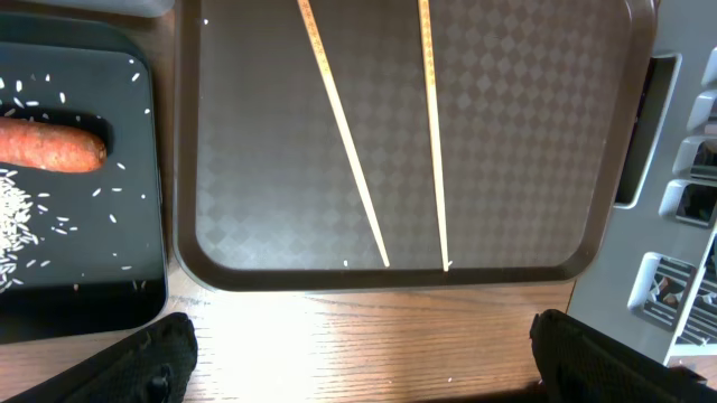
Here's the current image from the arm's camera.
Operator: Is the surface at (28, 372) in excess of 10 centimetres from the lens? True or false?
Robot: True.
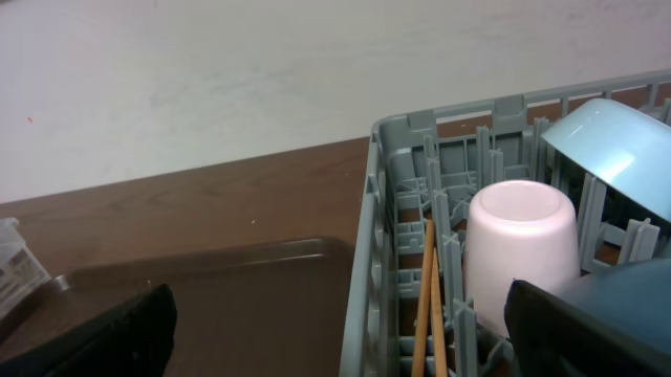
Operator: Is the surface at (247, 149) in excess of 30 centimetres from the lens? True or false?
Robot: True.
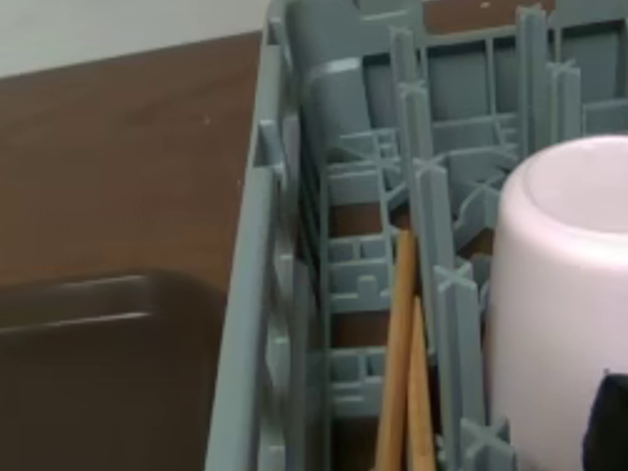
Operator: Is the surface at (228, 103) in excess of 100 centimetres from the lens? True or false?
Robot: False.
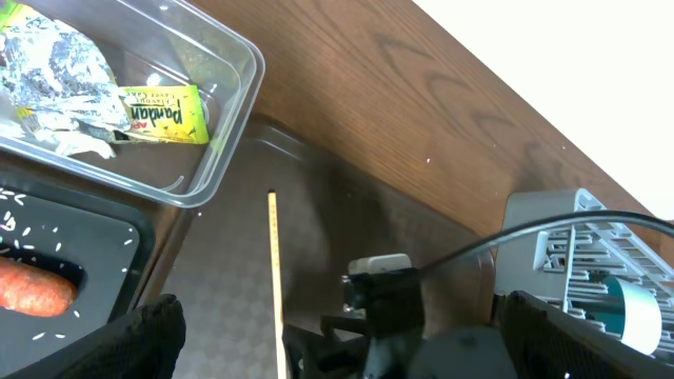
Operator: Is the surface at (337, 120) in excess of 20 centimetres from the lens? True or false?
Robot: True.
